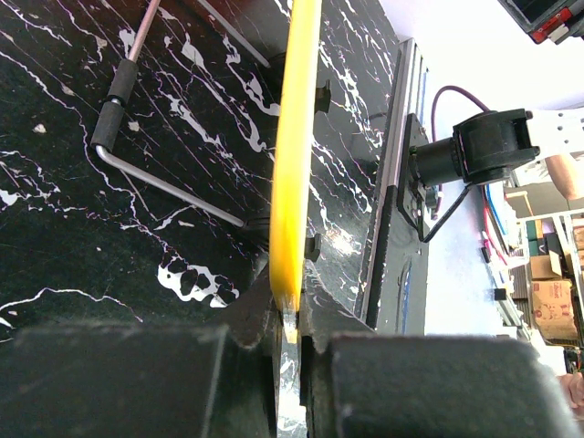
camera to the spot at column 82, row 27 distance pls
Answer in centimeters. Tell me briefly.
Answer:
From the lens, the spot at column 82, row 27 is about 19.4 cm away.
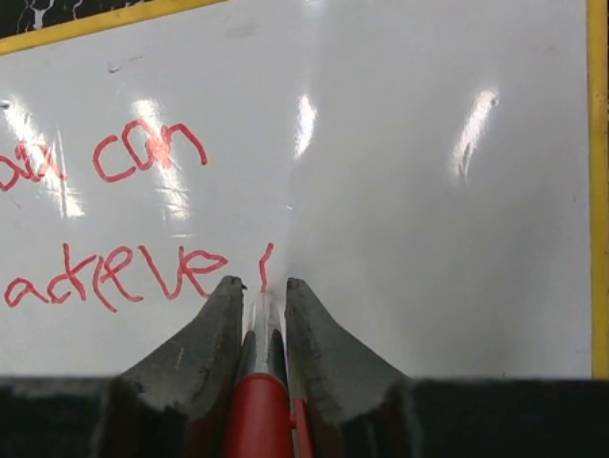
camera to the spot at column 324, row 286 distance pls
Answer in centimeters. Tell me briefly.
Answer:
From the lens, the spot at column 324, row 286 is about 21.3 cm away.
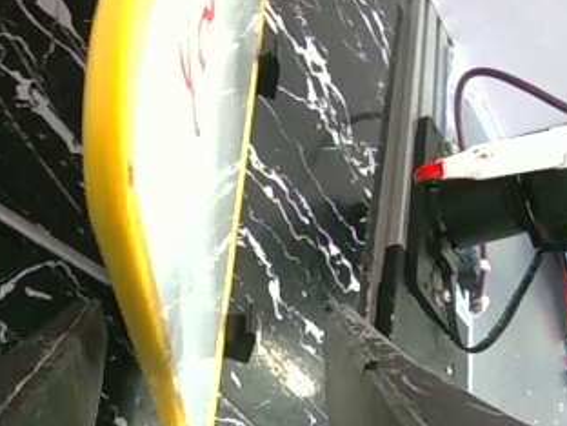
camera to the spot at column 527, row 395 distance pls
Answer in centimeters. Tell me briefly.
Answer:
From the lens, the spot at column 527, row 395 is about 69.4 cm away.
